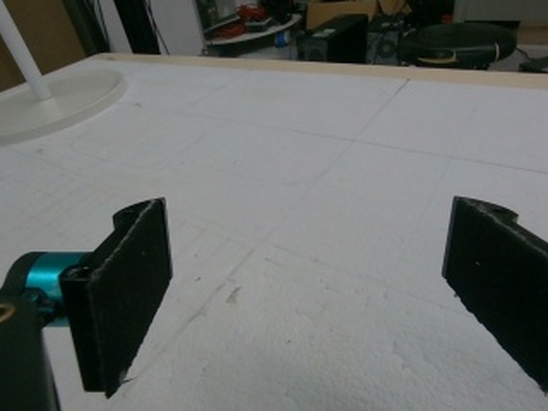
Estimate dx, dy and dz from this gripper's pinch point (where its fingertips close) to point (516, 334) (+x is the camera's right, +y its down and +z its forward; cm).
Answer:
(4.3, 2.0, -3.5)

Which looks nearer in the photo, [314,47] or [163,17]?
[314,47]

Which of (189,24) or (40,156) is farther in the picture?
(189,24)

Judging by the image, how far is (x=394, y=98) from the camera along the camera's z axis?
1.119 feet

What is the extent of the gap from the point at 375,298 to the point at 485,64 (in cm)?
104.8

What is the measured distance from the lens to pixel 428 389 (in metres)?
0.139

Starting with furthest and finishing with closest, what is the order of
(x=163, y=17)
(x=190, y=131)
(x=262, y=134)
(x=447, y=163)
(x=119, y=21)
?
(x=163, y=17) → (x=119, y=21) → (x=190, y=131) → (x=262, y=134) → (x=447, y=163)

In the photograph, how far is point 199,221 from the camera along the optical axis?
0.242 metres

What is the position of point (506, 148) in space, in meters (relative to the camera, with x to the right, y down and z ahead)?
(0.156, -0.039, 0.251)

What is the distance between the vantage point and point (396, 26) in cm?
161.4

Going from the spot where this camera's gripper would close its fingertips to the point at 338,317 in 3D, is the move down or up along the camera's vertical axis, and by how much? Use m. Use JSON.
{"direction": "down", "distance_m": 0.044}

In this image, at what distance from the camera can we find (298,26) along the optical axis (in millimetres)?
2620

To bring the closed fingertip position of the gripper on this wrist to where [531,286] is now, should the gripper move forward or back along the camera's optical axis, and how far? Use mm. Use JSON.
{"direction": "back", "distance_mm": 40}

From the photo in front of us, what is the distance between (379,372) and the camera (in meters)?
0.146

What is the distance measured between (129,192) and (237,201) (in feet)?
0.303

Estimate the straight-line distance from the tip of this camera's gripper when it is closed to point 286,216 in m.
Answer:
0.119

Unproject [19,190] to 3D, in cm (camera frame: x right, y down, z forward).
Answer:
(-21.9, -1.3, 31.6)

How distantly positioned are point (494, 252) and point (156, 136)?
0.329 meters

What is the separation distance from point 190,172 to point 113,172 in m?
0.074

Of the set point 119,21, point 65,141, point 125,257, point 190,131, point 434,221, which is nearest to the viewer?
point 125,257

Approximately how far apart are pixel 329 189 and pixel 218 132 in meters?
0.142

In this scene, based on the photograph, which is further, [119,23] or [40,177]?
[119,23]

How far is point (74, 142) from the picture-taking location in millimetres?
379

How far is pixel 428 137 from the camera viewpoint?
27.7cm

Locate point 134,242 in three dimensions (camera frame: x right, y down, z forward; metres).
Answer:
(-0.030, 0.008, 0.081)

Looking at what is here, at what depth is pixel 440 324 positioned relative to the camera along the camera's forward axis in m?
0.158

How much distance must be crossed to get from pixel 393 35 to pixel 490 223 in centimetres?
171.0
